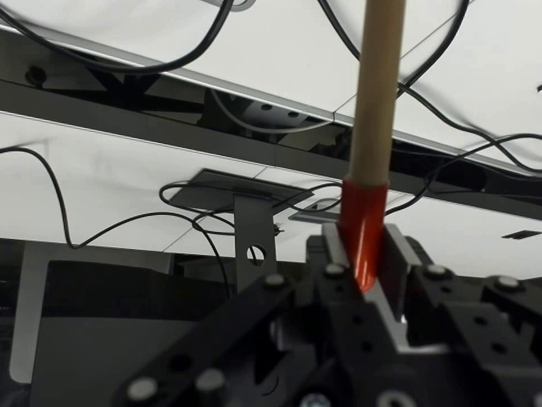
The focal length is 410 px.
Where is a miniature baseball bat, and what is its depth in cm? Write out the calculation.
Position in the image: (379, 96)
Opposite edges: (351, 142), (391, 146)
Apparent span = sqrt((391 - 351)^2 + (146 - 142)^2) = 40 px
Physical span ≈ 1.5 cm
Depth = focal length * physical span / apparent span = 410 * 1.5 / 40 = 15.4 cm
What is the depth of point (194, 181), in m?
0.720
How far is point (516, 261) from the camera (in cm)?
143.7
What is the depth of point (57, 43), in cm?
39.7
